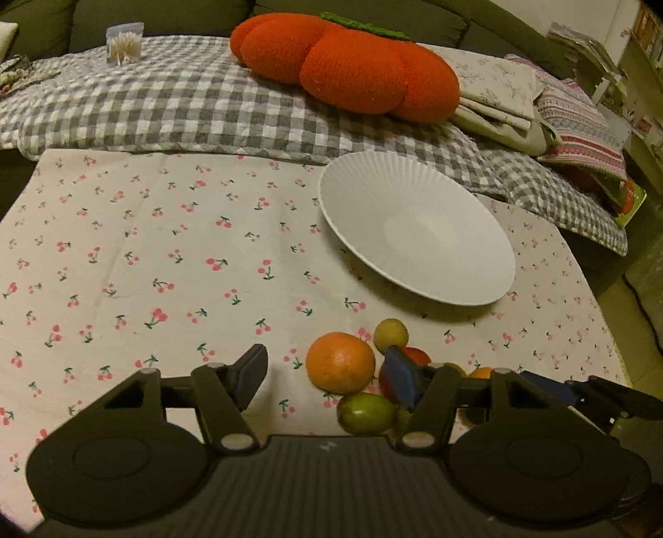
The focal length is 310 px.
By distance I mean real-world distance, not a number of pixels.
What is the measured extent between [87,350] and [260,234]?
0.171 m

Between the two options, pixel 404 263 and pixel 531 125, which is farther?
pixel 531 125

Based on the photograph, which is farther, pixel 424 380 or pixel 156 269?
pixel 156 269

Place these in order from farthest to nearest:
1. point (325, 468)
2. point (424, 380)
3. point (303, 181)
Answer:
point (303, 181), point (424, 380), point (325, 468)

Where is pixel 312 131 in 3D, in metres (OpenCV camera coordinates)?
(-0.019, -0.176, 0.341)

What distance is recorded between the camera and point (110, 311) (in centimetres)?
18.5

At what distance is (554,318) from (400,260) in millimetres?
223

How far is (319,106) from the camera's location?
1.161 ft

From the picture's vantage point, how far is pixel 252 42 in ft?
0.974

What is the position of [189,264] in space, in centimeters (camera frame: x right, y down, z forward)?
(-11.0, -1.1, 23.0)

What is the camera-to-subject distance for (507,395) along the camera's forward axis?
0.073 meters

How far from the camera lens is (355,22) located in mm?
351

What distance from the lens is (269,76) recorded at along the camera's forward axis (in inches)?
12.99

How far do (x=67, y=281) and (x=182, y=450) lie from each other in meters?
0.226

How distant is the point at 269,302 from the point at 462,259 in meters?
0.202

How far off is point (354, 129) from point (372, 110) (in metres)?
0.036

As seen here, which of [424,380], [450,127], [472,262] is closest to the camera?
[424,380]

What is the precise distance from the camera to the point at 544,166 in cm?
53.8

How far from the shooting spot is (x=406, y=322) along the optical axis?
0.246m

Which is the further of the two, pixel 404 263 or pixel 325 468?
pixel 404 263

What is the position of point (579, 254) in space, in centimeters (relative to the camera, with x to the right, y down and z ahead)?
(62.4, -5.9, 57.7)

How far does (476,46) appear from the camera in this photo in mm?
656

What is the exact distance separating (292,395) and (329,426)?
0.031m
